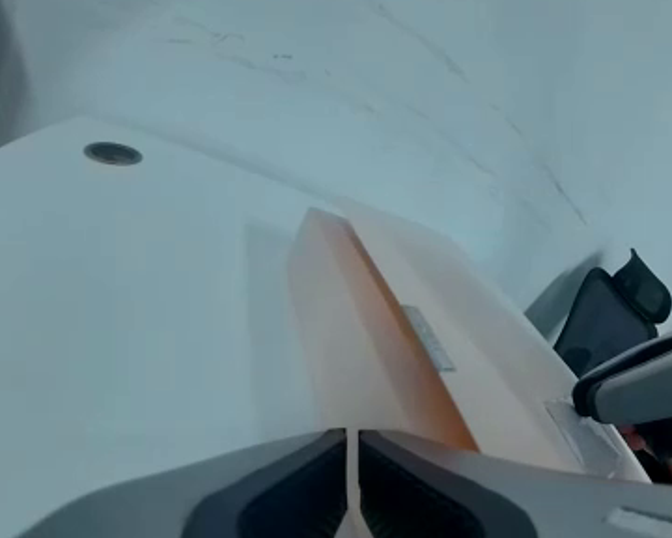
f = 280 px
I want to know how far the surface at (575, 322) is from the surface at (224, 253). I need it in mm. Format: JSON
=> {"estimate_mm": 1094}
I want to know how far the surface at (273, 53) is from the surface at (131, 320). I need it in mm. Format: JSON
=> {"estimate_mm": 403}
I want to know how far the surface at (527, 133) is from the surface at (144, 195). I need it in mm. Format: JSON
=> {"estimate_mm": 701}
